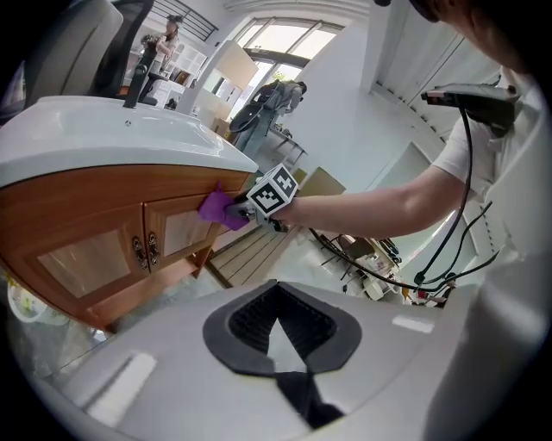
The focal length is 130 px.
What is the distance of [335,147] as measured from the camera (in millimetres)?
2118

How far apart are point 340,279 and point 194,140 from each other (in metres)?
2.35

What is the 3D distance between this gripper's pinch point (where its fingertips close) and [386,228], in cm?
24.3

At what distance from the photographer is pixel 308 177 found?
2.46m

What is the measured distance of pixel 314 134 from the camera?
7.152 ft

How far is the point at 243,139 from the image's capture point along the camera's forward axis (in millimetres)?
1683

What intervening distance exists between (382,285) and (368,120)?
334.6cm

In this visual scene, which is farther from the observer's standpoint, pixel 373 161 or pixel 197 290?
pixel 373 161

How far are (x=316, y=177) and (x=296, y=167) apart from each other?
1.444ft

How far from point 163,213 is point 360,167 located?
8.897 feet

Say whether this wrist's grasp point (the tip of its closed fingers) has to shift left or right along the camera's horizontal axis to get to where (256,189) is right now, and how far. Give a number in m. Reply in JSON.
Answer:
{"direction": "left", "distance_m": 0.047}

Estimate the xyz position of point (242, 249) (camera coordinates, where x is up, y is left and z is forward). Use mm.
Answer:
(-266, 291, 1082)

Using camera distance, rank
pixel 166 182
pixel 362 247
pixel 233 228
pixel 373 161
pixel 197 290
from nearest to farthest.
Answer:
pixel 166 182
pixel 233 228
pixel 197 290
pixel 362 247
pixel 373 161

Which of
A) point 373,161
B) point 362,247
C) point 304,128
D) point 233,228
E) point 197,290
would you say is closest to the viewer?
point 233,228

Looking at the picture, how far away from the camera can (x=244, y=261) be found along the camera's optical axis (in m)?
1.00

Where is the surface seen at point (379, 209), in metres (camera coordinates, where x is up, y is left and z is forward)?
(0.017, -0.201, 0.214)

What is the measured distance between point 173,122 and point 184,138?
0.09 meters

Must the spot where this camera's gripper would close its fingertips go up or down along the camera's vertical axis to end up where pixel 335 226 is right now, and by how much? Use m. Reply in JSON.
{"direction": "up", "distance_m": 0.035}

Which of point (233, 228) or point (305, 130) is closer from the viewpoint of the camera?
point (233, 228)

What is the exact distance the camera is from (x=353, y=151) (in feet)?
6.63

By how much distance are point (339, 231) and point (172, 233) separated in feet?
1.40

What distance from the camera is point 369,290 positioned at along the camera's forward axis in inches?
77.20

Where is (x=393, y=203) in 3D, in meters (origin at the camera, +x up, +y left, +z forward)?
(0.029, -0.225, 0.200)

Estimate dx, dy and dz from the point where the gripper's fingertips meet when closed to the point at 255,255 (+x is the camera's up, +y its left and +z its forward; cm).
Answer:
(-27.6, 19.5, 101.7)

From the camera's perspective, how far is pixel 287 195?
254 millimetres

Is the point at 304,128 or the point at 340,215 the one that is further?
the point at 304,128

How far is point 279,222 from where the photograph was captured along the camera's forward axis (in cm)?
33.1
